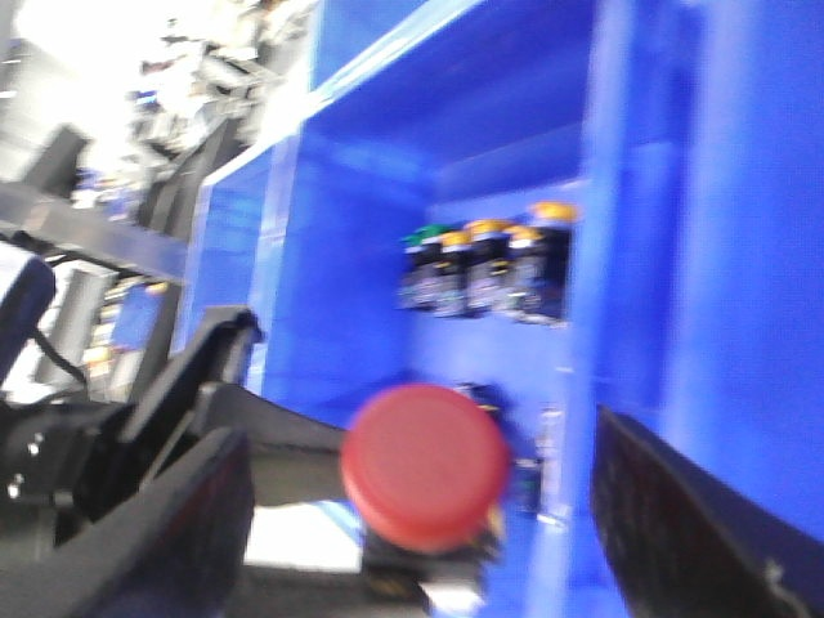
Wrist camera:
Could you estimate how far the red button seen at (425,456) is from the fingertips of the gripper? Approximately 1.1 in.
